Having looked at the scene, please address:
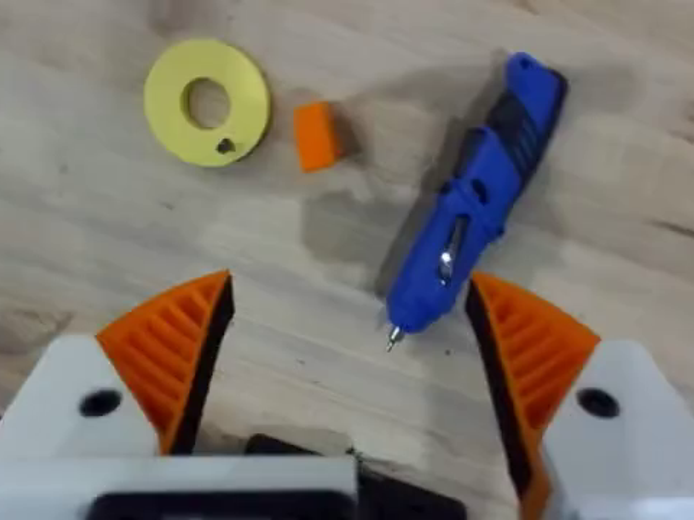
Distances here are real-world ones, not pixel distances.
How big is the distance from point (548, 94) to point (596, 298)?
6.69 inches

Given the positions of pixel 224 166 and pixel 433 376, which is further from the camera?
pixel 433 376

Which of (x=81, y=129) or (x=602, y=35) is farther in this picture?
(x=81, y=129)

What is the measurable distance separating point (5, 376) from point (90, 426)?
40.3 cm

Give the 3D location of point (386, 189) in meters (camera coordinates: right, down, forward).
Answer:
(0.030, -0.053, 0.400)

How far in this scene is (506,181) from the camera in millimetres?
356

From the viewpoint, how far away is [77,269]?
430mm

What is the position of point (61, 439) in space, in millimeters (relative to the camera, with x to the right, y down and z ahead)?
(-74, 47, 137)

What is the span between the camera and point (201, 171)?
15.81 inches

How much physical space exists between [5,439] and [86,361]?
0.031 meters

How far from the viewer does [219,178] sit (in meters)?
0.403

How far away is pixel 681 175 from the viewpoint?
1.274ft

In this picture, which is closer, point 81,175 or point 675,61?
point 675,61

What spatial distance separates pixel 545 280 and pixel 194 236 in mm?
278

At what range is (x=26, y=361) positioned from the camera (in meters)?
0.459

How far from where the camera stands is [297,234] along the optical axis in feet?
1.356

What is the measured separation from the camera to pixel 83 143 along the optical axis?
399mm

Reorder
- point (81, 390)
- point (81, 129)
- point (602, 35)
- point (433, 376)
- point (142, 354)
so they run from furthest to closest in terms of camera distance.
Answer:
point (433, 376)
point (81, 129)
point (602, 35)
point (142, 354)
point (81, 390)

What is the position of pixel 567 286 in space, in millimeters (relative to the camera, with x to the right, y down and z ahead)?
(172, 21, 417)

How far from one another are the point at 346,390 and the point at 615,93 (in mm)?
307

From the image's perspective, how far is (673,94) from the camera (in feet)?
1.222

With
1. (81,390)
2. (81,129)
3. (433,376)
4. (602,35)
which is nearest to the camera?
(81,390)

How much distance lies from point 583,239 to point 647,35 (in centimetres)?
14.6
